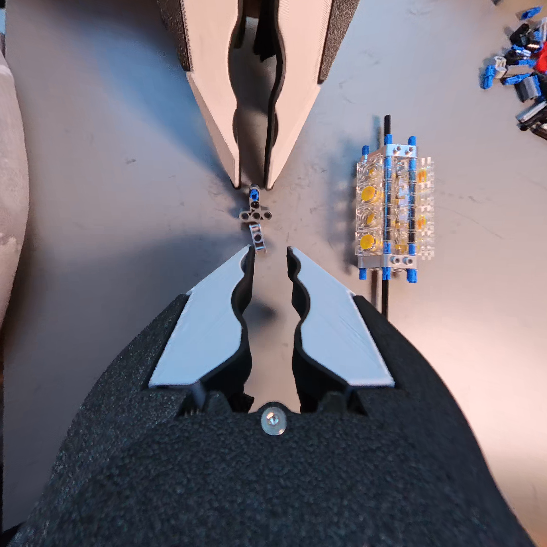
i need the depth for the surface at (427, 164)
Roughly is fine.
From the lens, the surface at (427, 164) is about 0.15 meters away.
How far are the surface at (140, 537) and the surface at (86, 134) from each other? Roughly is fine.
The distance of the surface at (140, 537) from the surface at (86, 134) is about 0.23 meters.
Depth to the surface at (269, 293), please. Roughly is fine.
The camera is separated from the surface at (269, 293) by 0.17 meters.
Depth estimate for the surface at (68, 163), please. Roughly is fine.
The z-distance from the camera to the surface at (68, 163) is 0.17 meters.
which is nearer, the surface at (86, 134) or the surface at (353, 406)
In this photo, of the surface at (86, 134) and the surface at (353, 406), the one closer to the camera is the surface at (353, 406).
How big is the depth gap between the surface at (436, 145) and the surface at (140, 537)? Roughly is fine.
Relative to the camera, the surface at (436, 145) is deeper than the surface at (140, 537) by 0.14 meters.
